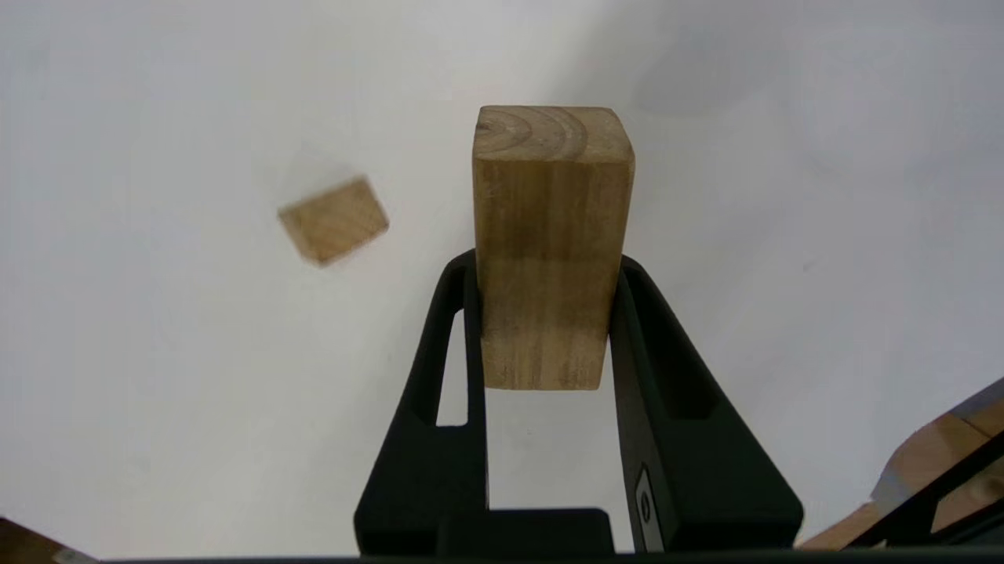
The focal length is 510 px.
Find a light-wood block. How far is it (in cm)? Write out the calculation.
Position in the image: (552, 151)
Edge pixels: (476, 248), (621, 248)
Size in the image = 621 − 476 = 145 px
True size ≈ 2.8 cm
Depth = focal length × true size ÷ size in the image = 510 × 2.8 ÷ 145 = 9.8 cm
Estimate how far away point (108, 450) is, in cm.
33.2
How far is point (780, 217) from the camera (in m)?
0.202
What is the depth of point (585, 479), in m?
0.286
